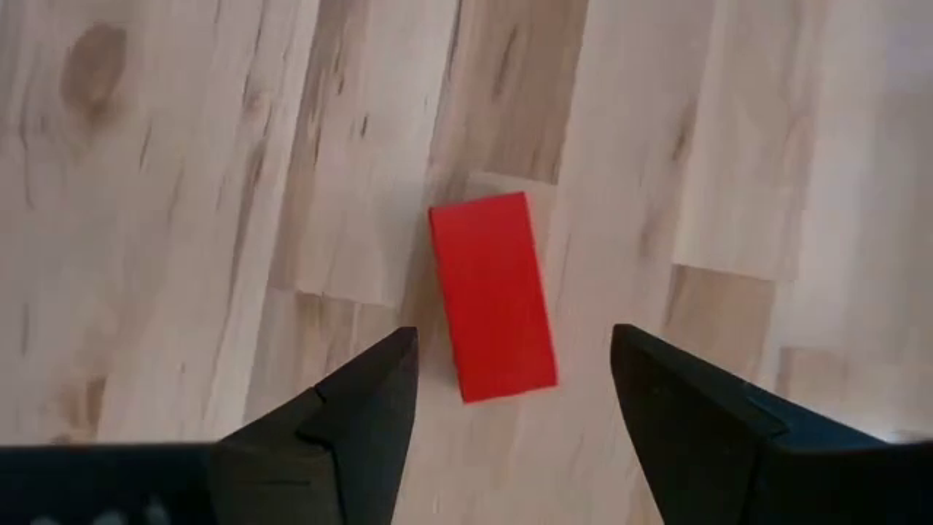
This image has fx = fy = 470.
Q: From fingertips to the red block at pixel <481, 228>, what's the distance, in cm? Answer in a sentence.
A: The straight-line distance between the gripper tips and the red block at pixel <481, 228> is 4.4 centimeters.
